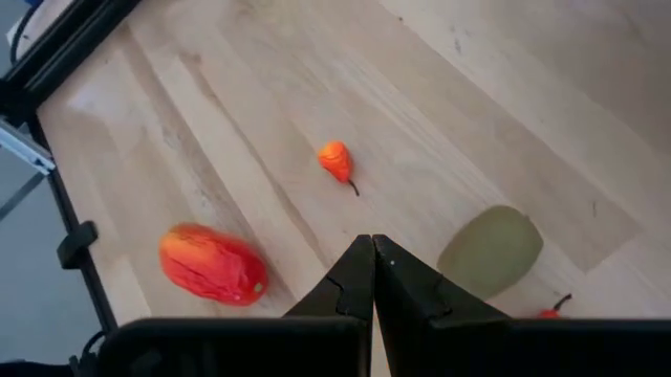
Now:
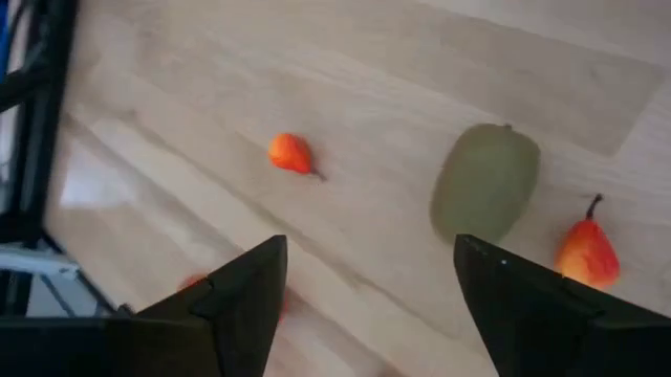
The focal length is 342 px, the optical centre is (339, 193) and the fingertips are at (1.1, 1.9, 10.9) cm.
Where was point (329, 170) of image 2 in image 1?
[363, 187]
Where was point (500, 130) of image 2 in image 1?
[521, 218]
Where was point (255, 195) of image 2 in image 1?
[282, 179]
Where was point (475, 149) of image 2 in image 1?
[498, 223]
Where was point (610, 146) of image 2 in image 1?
[588, 263]
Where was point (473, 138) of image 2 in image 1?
[499, 215]
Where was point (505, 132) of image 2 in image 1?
[524, 221]
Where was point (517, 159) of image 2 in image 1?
[524, 246]
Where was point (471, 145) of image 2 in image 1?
[496, 219]
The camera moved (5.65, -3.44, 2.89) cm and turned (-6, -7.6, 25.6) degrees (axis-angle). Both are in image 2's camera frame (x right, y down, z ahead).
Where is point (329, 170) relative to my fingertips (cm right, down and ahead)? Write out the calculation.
In image 1: (363, 187)
Lens distortion: small
With the camera's turn undone = (363, 187) rotated by (6, 7.6, -25.6) degrees = (395, 131)
Parallax in x = 395 - 329 = 66 px
Pixels from centre = 395 - 339 = 56 px
Depth = (focal length · move right - pixels from centre · move ahead) / parallax = (342 · 5.65 - 56 · 2.89) / 66 = (1932.3 - 161.84) / 66 = 1770.46 / 66 = 26.8 cm
Right of the camera = (x - centre x) · depth / focal length = (329 - 339) · 26.8 / 342 = -0.8 cm
Down from the camera = (y - centre y) · depth / focal length = (170 - 193) · 26.8 / 342 = -1.8 cm
Offset = (right, down, depth) - fingertips = (-0.8, -1.8, 26.8) - (1.1, 1.9, 10.9) = (-1.9, -3.7, 15.9) cm
Between the fingers? no
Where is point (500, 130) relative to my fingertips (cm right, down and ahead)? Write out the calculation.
In image 1: (521, 218)
Lens distortion: small
With the camera's turn undone = (521, 218) rotated by (6, 7.6, -25.6) degrees = (569, 84)
Parallax in x = 569 - 500 = 69 px
Pixels from centre = 569 - 339 = 230 px
Depth = (focal length · move right - pixels from centre · move ahead) / parallax = (342 · 5.65 - 230 · 2.89) / 69 = (1932.3 - 664.7) / 69 = 1267.6 / 69 = 18.4 cm
Right of the camera = (x - centre x) · depth / focal length = (500 - 339) · 18.4 / 342 = 8.7 cm
Down from the camera = (y - centre y) · depth / focal length = (130 - 193) · 18.4 / 342 = -3.4 cm
Offset = (right, down, depth) - fingertips = (8.7, -3.4, 18.4) - (1.1, 1.9, 10.9) = (7.6, -5.3, 7.5) cm
Between the fingers? no
